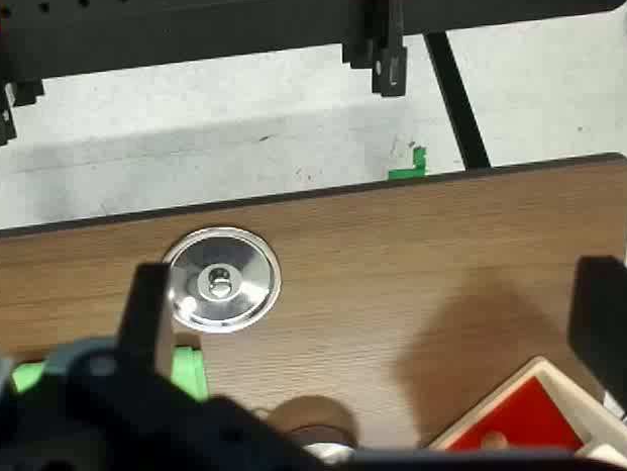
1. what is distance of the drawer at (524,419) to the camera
0.659 meters.
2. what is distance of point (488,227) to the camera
0.596 meters.
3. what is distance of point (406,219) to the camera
0.582 meters.
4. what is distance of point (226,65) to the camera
1.119 meters.
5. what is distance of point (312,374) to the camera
0.648 meters.
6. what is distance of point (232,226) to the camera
0.544 meters.
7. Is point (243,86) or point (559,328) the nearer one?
Point (559,328).
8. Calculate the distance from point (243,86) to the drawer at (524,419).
0.682 meters.
